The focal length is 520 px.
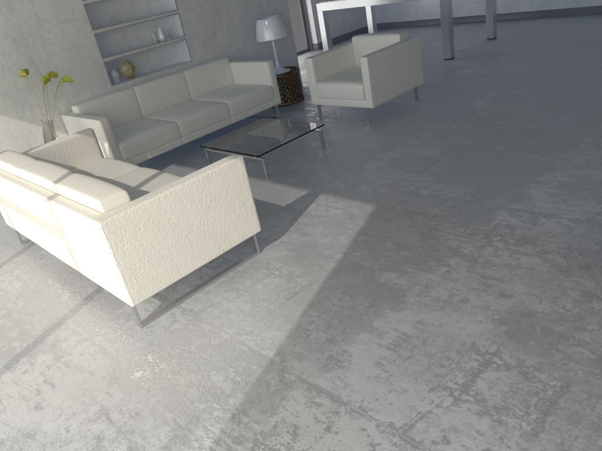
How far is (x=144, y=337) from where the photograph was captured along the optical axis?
7.94 ft

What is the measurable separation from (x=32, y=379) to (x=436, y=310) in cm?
179

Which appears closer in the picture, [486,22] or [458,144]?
[458,144]

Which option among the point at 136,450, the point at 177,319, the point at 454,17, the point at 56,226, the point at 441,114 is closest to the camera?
the point at 136,450

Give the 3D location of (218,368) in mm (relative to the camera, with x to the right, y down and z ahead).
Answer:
(-338, 585, 2131)

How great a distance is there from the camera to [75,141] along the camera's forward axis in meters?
3.80

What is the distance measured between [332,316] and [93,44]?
3773 millimetres

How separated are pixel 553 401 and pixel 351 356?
0.72 m

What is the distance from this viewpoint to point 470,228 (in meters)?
2.75

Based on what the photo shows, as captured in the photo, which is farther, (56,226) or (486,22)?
(486,22)

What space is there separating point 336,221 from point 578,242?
128 centimetres

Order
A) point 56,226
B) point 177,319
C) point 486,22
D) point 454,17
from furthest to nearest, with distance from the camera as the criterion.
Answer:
point 454,17, point 486,22, point 56,226, point 177,319

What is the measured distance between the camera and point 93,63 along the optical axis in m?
4.77

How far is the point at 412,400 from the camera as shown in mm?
1797

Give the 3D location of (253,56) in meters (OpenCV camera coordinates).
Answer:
(-0.55, -1.95, 5.99)

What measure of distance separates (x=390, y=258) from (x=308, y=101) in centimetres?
359

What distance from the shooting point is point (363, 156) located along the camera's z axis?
13.1ft

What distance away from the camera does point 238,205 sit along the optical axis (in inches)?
106

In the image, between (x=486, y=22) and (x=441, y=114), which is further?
(x=486, y=22)

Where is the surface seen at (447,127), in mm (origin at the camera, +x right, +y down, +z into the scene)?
(1178, -790, 4205)

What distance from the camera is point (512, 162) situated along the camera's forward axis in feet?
11.1

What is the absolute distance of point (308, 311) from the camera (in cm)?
236

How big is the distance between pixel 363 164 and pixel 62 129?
110 inches
